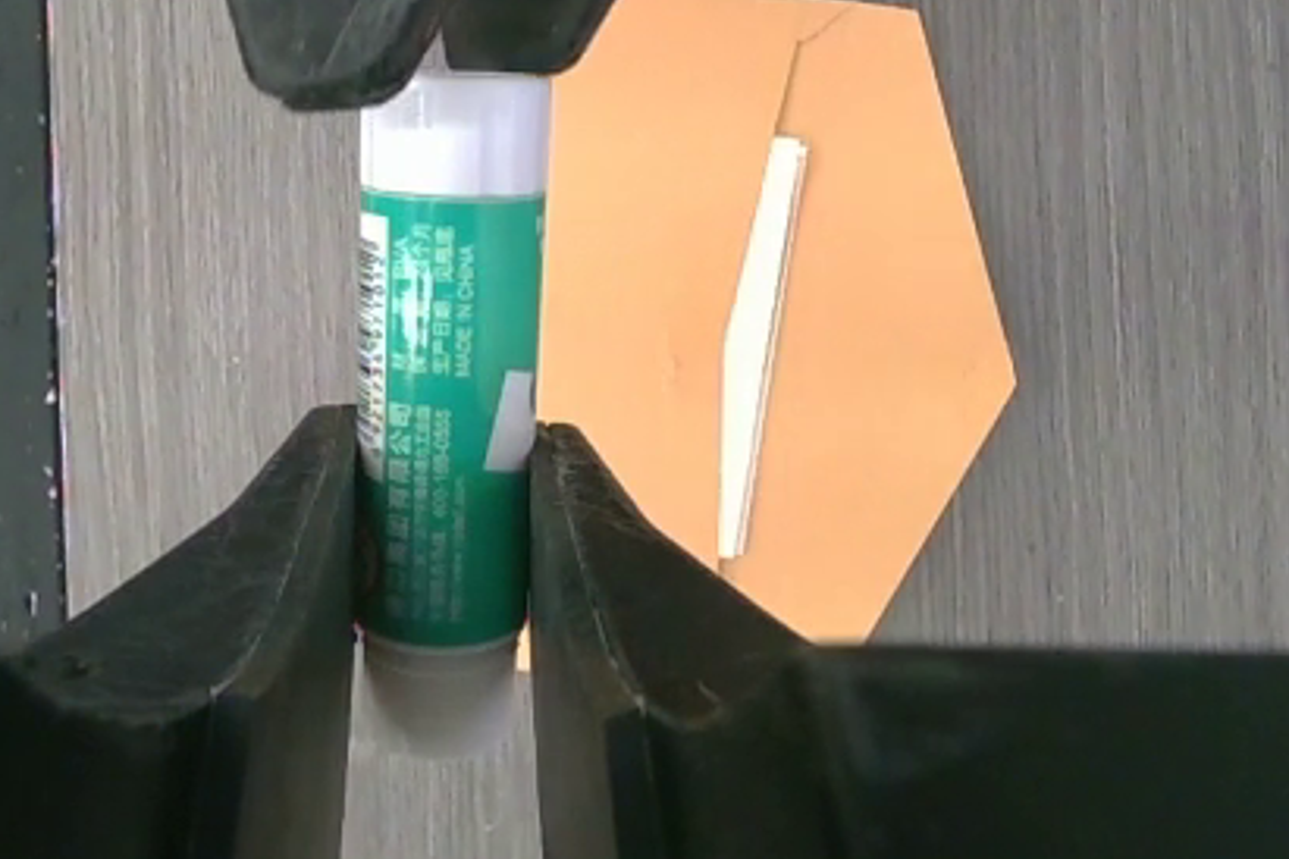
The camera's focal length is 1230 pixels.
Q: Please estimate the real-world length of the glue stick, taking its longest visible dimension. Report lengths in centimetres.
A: 7
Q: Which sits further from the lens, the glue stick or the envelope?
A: envelope
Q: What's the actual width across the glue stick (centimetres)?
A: 2
